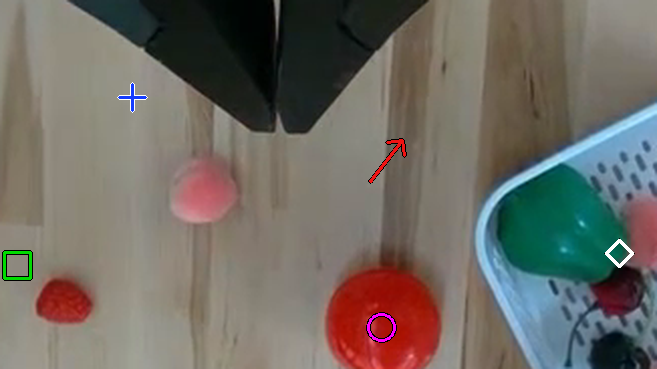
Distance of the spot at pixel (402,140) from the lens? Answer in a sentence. It's about 0.322 m away.
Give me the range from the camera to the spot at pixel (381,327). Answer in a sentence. It's roughly 0.294 m from the lens.
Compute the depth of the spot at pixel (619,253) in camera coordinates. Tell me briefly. 0.283 m, roughly.
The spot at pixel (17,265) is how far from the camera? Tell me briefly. About 0.358 m from the camera.
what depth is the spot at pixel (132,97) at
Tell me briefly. About 0.340 m.
